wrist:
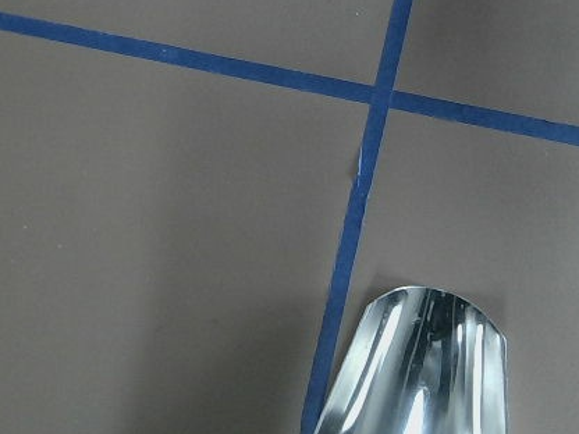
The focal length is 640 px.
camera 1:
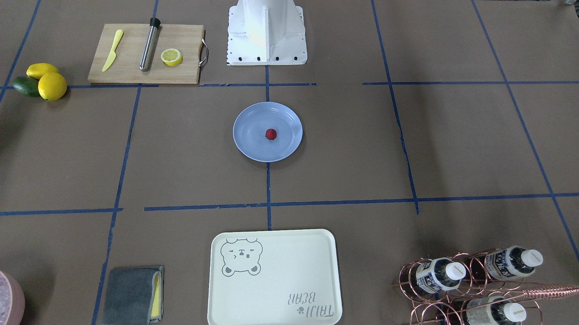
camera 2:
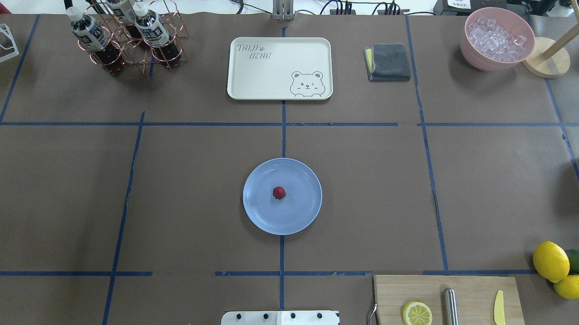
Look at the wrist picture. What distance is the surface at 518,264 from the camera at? Its depth is about 33.2 centimetres.
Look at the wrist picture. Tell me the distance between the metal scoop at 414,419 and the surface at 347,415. Around 3.3 centimetres.
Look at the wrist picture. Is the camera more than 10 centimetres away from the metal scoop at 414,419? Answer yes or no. yes
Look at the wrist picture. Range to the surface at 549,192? I'd say 32.8 centimetres.
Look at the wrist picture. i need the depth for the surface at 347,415 32.5 centimetres.
